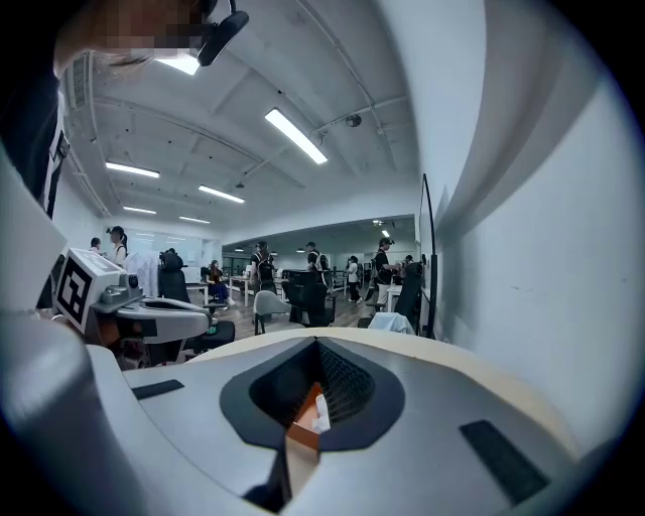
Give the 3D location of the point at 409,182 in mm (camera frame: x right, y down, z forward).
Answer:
(1795, -1589, 2656)

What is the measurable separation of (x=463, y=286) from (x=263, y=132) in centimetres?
353.7

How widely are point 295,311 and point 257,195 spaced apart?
4.357 metres

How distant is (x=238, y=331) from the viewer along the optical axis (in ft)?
7.780

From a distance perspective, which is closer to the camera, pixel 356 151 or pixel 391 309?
pixel 391 309

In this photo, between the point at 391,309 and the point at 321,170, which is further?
the point at 321,170

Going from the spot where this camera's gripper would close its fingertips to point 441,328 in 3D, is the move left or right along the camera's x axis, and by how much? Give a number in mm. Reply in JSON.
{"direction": "right", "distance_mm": 1491}

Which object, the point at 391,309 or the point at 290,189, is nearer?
the point at 391,309

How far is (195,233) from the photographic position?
16.213ft

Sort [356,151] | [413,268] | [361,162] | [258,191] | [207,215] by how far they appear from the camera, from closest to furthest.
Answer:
1. [413,268]
2. [356,151]
3. [361,162]
4. [258,191]
5. [207,215]

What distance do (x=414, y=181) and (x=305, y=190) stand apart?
2.690 m

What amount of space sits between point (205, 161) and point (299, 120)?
2621mm

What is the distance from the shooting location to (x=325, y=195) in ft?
12.008

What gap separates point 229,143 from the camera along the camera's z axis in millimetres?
2213

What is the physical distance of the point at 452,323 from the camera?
45.43 inches

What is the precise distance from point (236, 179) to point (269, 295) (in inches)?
153.36

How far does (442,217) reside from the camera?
1032mm

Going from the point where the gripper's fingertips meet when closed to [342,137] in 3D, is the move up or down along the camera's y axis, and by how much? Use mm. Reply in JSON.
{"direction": "up", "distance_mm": 2103}

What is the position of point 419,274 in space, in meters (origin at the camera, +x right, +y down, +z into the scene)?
(0.979, 0.138, 1.364)

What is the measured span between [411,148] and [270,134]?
2.516m

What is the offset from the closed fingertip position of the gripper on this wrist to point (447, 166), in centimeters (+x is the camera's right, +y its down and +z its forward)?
(76.1, -61.5, 56.0)

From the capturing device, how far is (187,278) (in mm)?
1949

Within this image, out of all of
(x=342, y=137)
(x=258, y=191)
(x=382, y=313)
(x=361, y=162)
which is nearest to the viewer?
(x=382, y=313)

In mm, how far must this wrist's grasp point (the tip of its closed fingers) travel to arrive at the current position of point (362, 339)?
615

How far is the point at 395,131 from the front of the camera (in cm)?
177.0

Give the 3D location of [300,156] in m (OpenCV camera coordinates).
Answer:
(-0.437, -2.200, 2.838)

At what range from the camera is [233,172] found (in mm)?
3399
